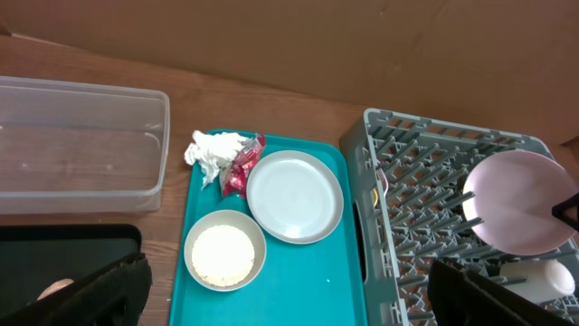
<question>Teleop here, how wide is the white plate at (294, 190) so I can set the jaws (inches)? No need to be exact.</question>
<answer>7 inches</answer>
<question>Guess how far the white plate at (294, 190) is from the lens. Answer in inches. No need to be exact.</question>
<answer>22 inches</answer>
